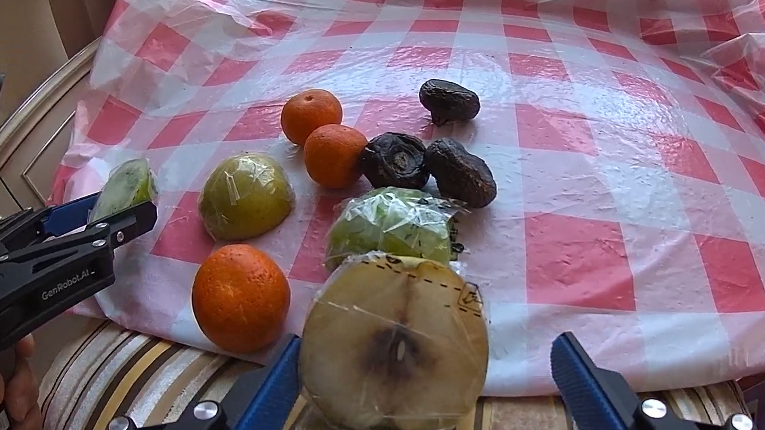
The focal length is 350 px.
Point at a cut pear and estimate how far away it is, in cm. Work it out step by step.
Pixel: (393, 361)
Edges: (303, 331), (487, 362)
Size in pixels = sqrt((487 - 303)^2 + (362 - 331)^2) = 187 px
Physical size ≈ 6.0 cm
Depth = focal length * physical size / size in pixels = 350 * 6.0 / 187 = 11.2 cm
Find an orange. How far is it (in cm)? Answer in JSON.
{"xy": [240, 292], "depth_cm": 11.7}
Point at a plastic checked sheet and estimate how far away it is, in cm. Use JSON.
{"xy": [665, 127], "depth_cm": 23.7}
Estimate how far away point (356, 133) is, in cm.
17.9
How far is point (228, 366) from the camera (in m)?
0.129
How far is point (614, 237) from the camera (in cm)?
16.8
